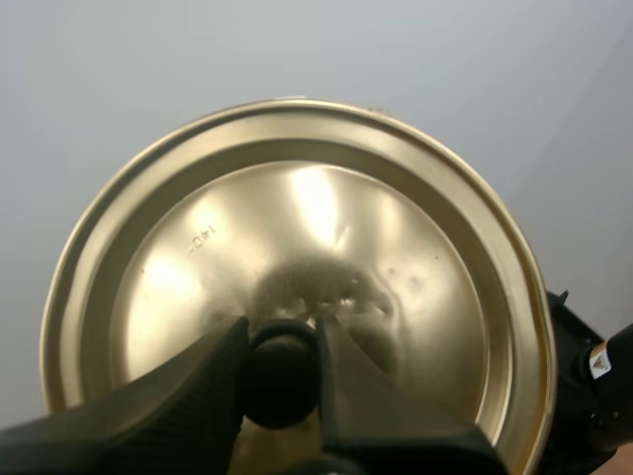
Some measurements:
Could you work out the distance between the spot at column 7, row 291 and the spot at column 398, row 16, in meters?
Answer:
0.466
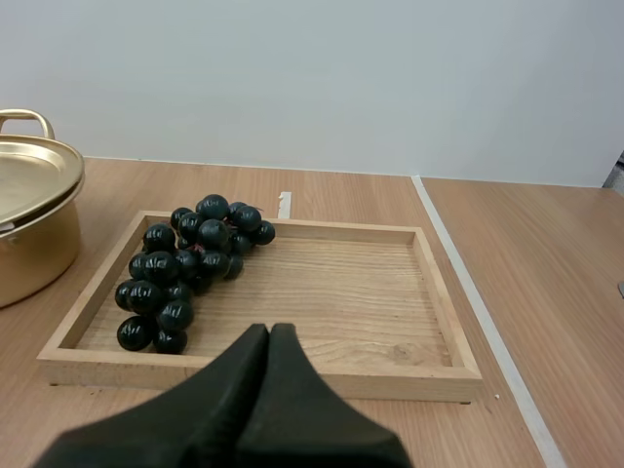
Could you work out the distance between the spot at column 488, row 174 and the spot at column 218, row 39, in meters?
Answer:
0.366
